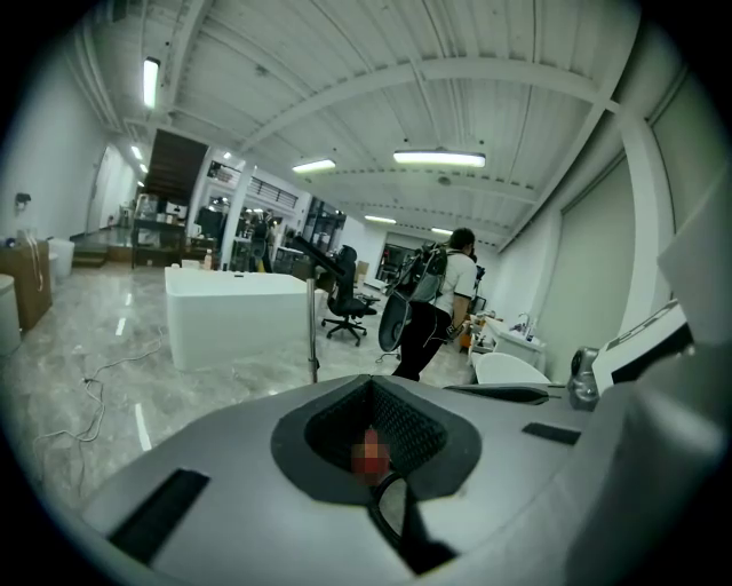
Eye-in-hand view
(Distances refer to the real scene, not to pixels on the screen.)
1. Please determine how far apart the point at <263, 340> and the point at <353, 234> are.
They're about 438.7 cm apart.
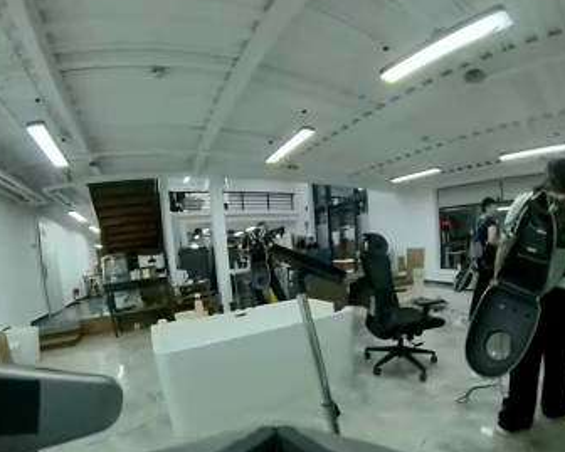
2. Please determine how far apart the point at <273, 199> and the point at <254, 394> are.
They're about 466.4 cm apart.
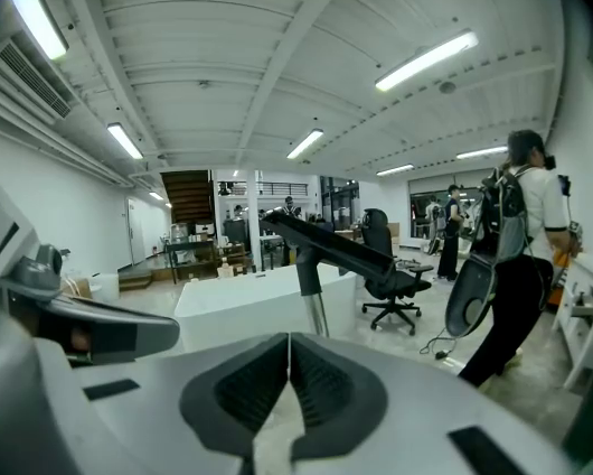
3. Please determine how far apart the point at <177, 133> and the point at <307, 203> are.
They're about 387.4 cm apart.
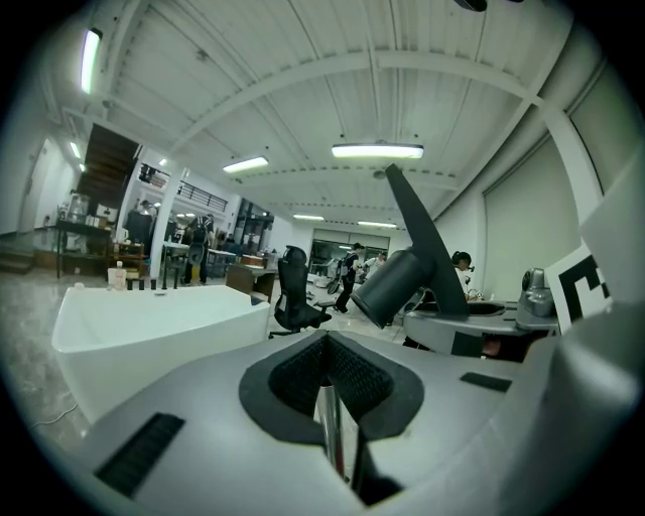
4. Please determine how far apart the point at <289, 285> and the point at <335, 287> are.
They're about 160.2 cm apart.
